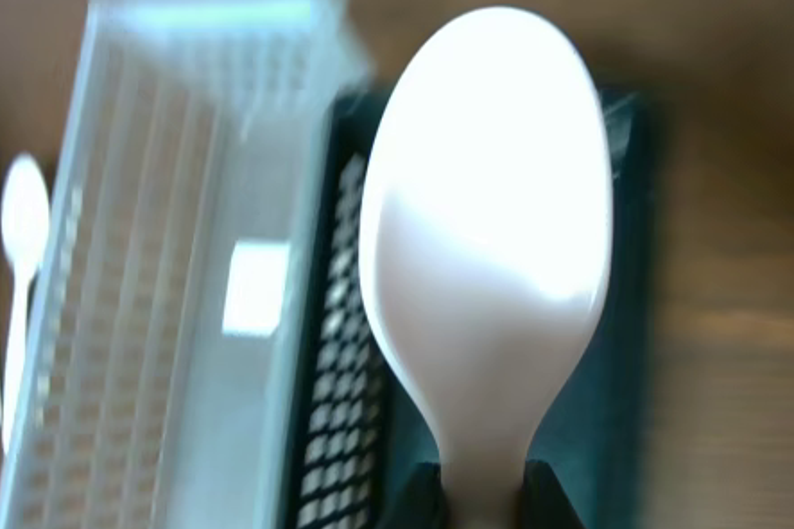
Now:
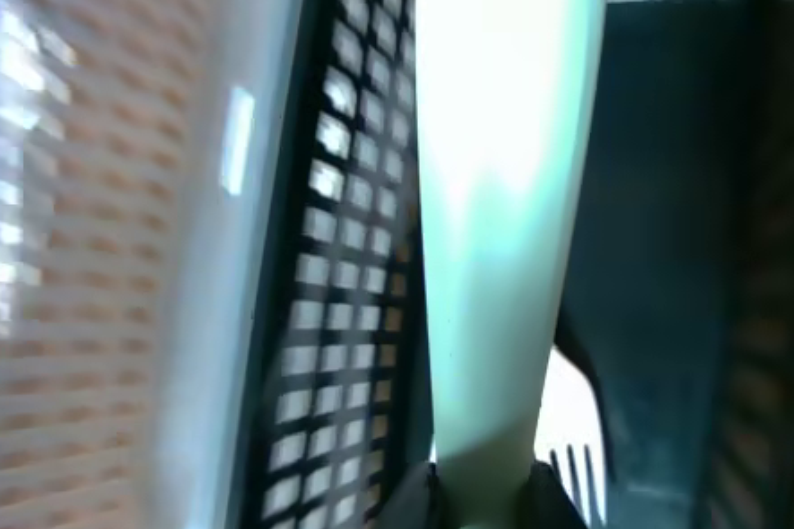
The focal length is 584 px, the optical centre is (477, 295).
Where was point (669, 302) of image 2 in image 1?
[559, 419]
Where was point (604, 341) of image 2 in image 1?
hidden
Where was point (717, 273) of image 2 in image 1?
[591, 398]
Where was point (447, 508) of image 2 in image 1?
on the gripper
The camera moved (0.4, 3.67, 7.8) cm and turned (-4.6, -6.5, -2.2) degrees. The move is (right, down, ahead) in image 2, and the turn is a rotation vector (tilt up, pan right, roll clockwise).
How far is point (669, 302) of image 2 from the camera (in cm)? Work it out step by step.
Match in image 1: (559, 419)
Lens distortion: small
Without the rotation = (559, 419) rotated by (4.6, 6.5, 2.2) degrees = (622, 377)
Parallax in y = 377 - 302 = 75 px
Pixels from centre = 377 - 295 = 82 px
Depth = (focal length * move down - pixels from centre * move ahead) / parallax = (584 * 3.67 - 82 * 7.8) / 75 = (2143.28 - 639.6) / 75 = 1503.68 / 75 = 20.0 cm
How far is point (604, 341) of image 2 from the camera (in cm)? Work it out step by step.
Match in image 1: hidden, so can't triangulate
Depth ≈ 20.1 cm
